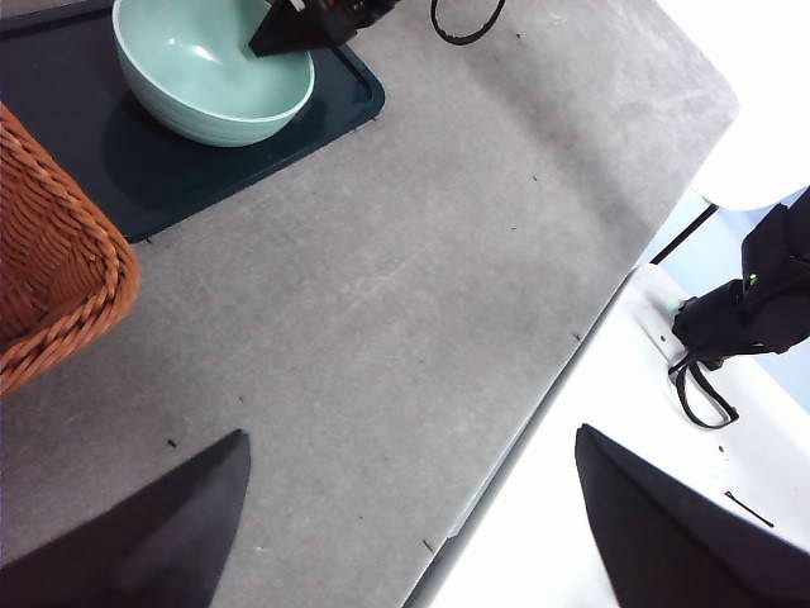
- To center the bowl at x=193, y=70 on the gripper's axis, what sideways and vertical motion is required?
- It's 15.7 centimeters left and 8.3 centimeters up in the gripper's frame.
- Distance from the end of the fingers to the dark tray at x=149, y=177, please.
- Around 30.9 centimeters, I'd say.
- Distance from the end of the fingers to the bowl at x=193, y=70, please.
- Around 37.9 centimeters, I'd say.
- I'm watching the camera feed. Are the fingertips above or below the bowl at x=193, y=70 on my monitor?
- The fingertips appear below the bowl at x=193, y=70 in the photo.
